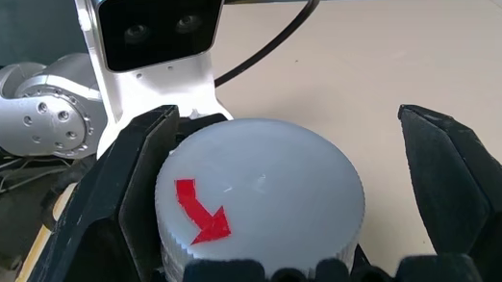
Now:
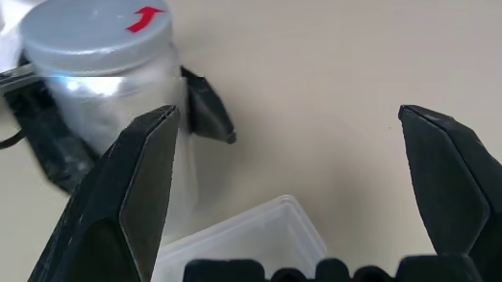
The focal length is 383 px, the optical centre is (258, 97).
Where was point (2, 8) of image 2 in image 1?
[122, 95]
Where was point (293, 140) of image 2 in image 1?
hidden
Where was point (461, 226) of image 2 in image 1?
on the gripper
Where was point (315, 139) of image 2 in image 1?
hidden
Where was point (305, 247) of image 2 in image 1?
out of view
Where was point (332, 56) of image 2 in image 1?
hidden
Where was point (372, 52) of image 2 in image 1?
out of view
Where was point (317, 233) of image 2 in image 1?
out of view
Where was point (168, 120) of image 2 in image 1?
on the gripper
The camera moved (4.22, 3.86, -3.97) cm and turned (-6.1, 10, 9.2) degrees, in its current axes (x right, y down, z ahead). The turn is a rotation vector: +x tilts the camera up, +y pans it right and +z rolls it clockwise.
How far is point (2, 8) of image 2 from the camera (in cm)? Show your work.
Same point in image 1: (122, 95)
Lens distortion: small
Corrected for the turn = (122, 95) rotated by (6.1, -10, -9.2) degrees = (39, 82)
Parallax in y = 82 - 8 = 74 px
Pixels from centre = 82 - 97 = -15 px
Depth = (focal length × move down - pixels from centre × move ahead) / parallax = (383 × 3.86 - (-15) × (-3.97)) / 74 = (1478.38 - 59.55) / 74 = 1418.83 / 74 = 19.2 cm
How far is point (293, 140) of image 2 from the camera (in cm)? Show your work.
Same point in image 1: hidden, so can't triangulate
Depth ≈ 32.4 cm
